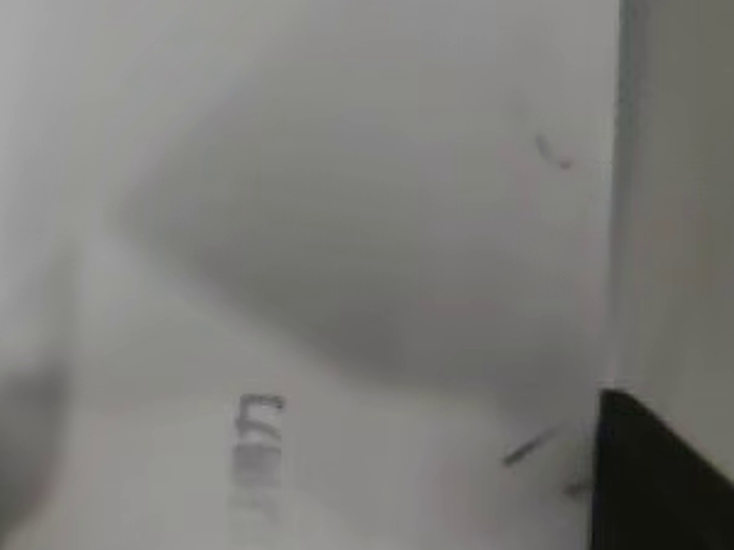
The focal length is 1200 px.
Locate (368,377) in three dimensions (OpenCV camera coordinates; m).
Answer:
(0.000, 0.009, 0.109)

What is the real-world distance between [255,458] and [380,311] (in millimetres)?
18

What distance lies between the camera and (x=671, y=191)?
161 mm

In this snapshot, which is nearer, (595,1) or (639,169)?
(595,1)

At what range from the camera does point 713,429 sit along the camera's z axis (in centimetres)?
17.1

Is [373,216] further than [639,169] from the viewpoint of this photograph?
No

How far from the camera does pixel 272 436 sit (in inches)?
4.32

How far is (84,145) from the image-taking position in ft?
0.340

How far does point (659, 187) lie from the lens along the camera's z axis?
0.525ft

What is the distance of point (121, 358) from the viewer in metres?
0.107

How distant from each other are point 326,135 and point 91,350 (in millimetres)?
29

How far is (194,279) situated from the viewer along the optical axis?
10.6 centimetres

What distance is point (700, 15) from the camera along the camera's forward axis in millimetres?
154

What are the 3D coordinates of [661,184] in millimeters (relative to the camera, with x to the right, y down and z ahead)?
(38, -12, 160)

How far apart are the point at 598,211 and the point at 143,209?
40 millimetres

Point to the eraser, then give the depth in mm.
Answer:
(267,284), 106 mm

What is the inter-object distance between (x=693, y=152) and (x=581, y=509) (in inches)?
2.59
